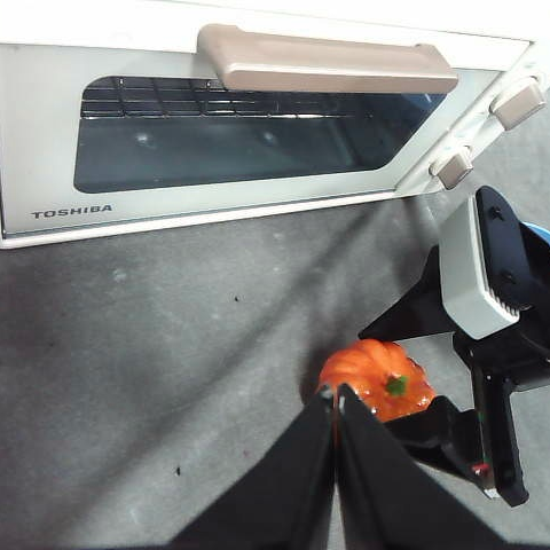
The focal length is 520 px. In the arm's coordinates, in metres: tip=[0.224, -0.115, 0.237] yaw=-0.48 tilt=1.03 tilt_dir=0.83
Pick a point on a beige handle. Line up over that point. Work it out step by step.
Beige handle: pixel (328, 63)
Spot straight below the gripper: (181, 531)
Gap right in the picture ≈ 0.003 m
Gap up in the picture ≈ 0.163 m
Picture right, in the arm's axes = (cos(yaw), sin(yaw)) = (cos(-0.48), sin(-0.48)) = (0.887, -0.462)
Picture up, in the arm's axes = (-sin(yaw), cos(yaw)) = (0.462, 0.887)
Move = gap right · picture right + gap up · picture up = 0.003 · (0.887, -0.462) + 0.163 · (0.462, 0.887) = (0.078, 0.143) m
Goal = tip + move = (0.224, -0.115) + (0.078, 0.143) = (0.302, 0.028) m
Distance to move = √(0.078² + 0.143²) = 0.163 m
Lined up before moving (within 0.02 m)? 0.163 ≥ 0.02, so no
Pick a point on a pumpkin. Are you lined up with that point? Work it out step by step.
Pumpkin: pixel (374, 376)
Spot straight below the gripper: (181, 531)
Gap right in the picture ≈ 0.097 m
Gap up in the picture ≈ 0.087 m
Picture right, in the arm's axes = (cos(yaw), sin(yaw)) = (cos(-0.48), sin(-0.48)) = (0.887, -0.462)
Picture up, in the arm's axes = (-sin(yaw), cos(yaw)) = (0.462, 0.887)
Move = gap right · picture right + gap up · picture up = 0.097 · (0.887, -0.462) + 0.087 · (0.462, 0.887) = (0.126, 0.032) m
Goal = tip + move = (0.224, -0.115) + (0.126, 0.032) = (0.350, -0.083) m
Distance to move = √(0.126² + 0.032²) = 0.130 m
Lined up (within 0.02 m)? 0.130 ≥ 0.02, so no
